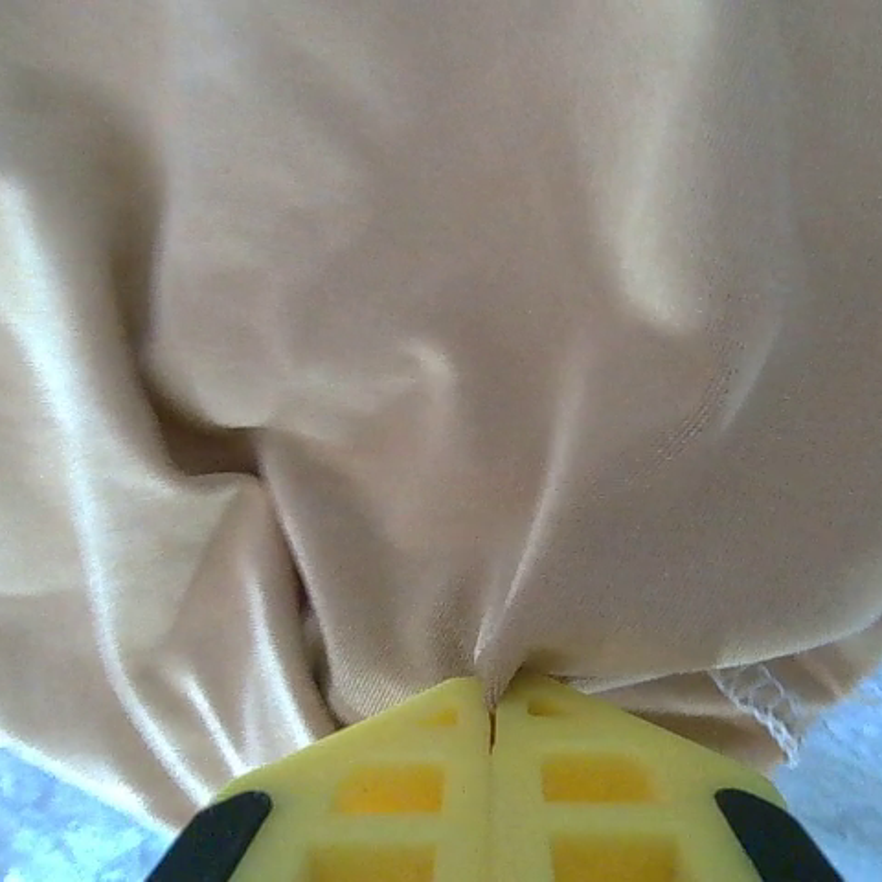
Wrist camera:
The end effector points straight at the t-shirt at [443, 368] after shifting 0.7 cm left and 3.6 cm up.
The remaining forward travel before the fingers are even with the t-shirt at [443, 368] is 3.2 cm.
